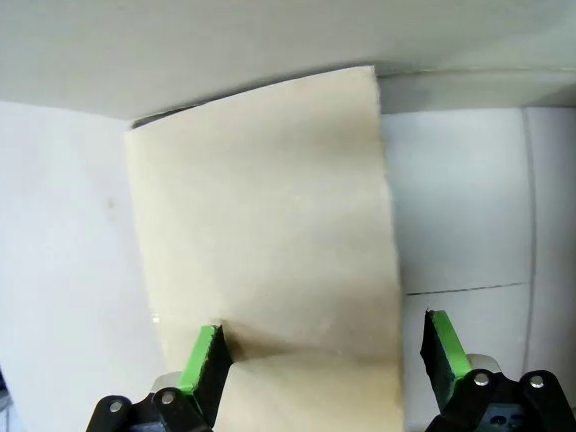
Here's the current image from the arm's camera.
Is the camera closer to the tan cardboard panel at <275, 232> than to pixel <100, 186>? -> yes
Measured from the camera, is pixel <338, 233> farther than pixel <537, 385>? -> yes
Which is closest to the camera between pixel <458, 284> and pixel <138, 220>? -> pixel <138, 220>
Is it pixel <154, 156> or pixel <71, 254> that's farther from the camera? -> pixel <71, 254>
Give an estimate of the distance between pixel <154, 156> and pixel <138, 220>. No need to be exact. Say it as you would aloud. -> three centimetres
